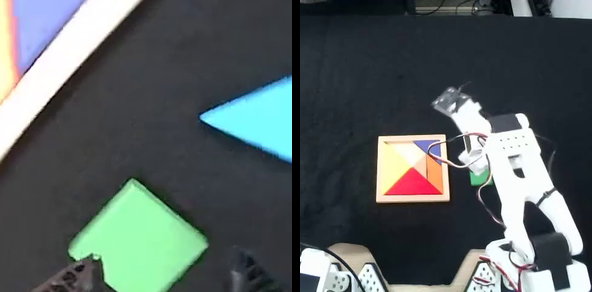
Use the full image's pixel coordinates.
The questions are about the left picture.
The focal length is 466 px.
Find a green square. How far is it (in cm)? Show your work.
Position in the image: (138, 240)
Opposite edges: (97, 213), (178, 279)
Size in the image = √((178 - 97)² + (279 - 213)²) = 104 px
True size ≈ 3.8 cm
Depth = focal length × true size / size in the image = 466 × 3.8 / 104 = 17.0 cm
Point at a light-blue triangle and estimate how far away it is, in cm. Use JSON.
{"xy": [275, 122], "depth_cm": 15.6}
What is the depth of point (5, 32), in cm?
14.6
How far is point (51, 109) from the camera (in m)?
0.157
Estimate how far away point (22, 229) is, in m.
0.171
